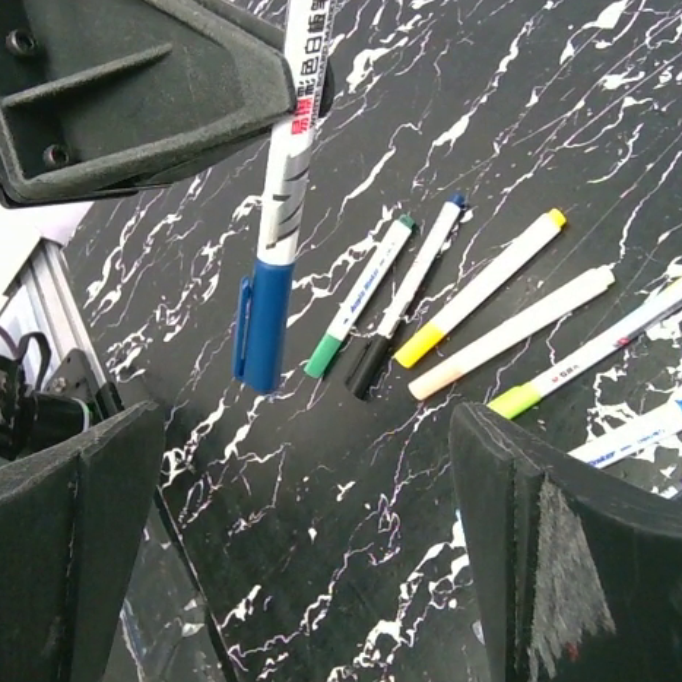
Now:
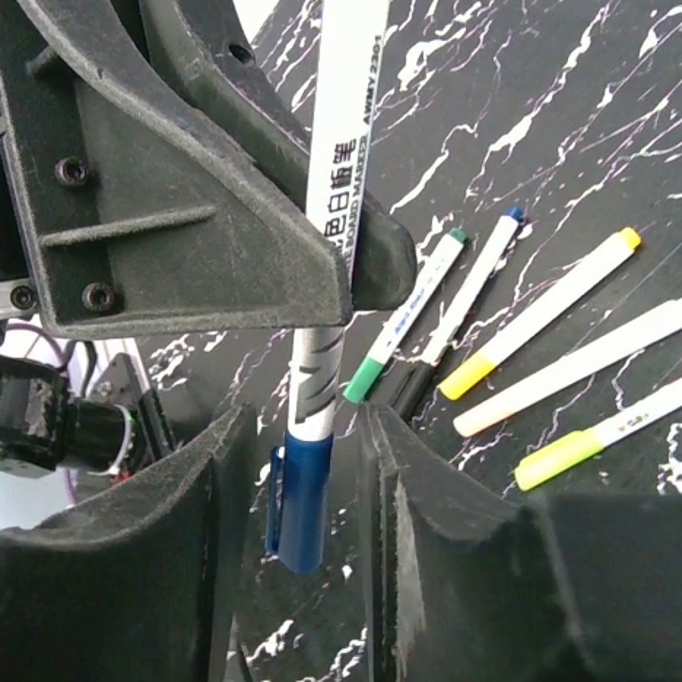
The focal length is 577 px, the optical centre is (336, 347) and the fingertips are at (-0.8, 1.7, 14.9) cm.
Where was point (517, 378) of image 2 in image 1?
[464, 344]
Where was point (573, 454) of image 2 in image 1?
[514, 406]
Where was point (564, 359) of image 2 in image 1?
[504, 324]
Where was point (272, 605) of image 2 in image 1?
[241, 573]
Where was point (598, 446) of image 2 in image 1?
[535, 397]
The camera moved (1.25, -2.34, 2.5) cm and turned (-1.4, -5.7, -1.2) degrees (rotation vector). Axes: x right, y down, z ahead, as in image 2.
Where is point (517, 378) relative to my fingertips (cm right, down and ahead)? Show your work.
Match in image 1: (464, 344)
Lens distortion: small
With the camera's turn undone = (464, 344) rotated by (1.4, 5.7, 1.2) degrees = (526, 333)
Shift in y = 333 - 378 = -45 px
Pixels from centre = 333 - 347 = -14 px
Depth = (focal length × move down - pixels from centre × move ahead) / shift = (577 × (-2.34) - (-14) × 2.5) / (-45) = (-1350.18 - (-35)) / (-45) = -1315.18 / (-45) = 29.2 cm
Right of the camera = (x - centre x) × depth / focal length = (517 - 336) × 29.2 / 577 = 9.2 cm
Down from the camera = (y - centre y) × depth / focal length = (378 - 347) × 29.2 / 577 = 1.6 cm
From the fingertips = (right, down, depth) - fingertips = (9.2, 1.6, 29.2) - (-0.8, 1.7, 14.9) = (10.0, -0.1, 14.3) cm
Is that point where the fingertips would close? no
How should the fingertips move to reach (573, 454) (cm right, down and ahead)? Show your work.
Match in image 1: (514, 406)
Lens distortion: small
With the camera's turn undone = (514, 406) rotated by (1.4, 5.7, 1.2) degrees = (577, 398)
Shift in y = 398 - 454 = -56 px
Pixels from centre = 398 - 347 = 51 px
Depth = (focal length × move down - pixels from centre × move ahead) / shift = (577 × (-2.34) - 51 × 2.5) / (-56) = (-1350.18 - 127.5) / (-56) = -1477.68 / (-56) = 26.4 cm
Right of the camera = (x - centre x) × depth / focal length = (573 - 336) × 26.4 / 577 = 10.8 cm
Down from the camera = (y - centre y) × depth / focal length = (454 - 347) × 26.4 / 577 = 4.9 cm
From the fingertips = (right, down, depth) - fingertips = (10.8, 4.9, 26.4) - (-0.8, 1.7, 14.9) = (11.6, 3.2, 11.5) cm
Is that point where the fingertips would close? no
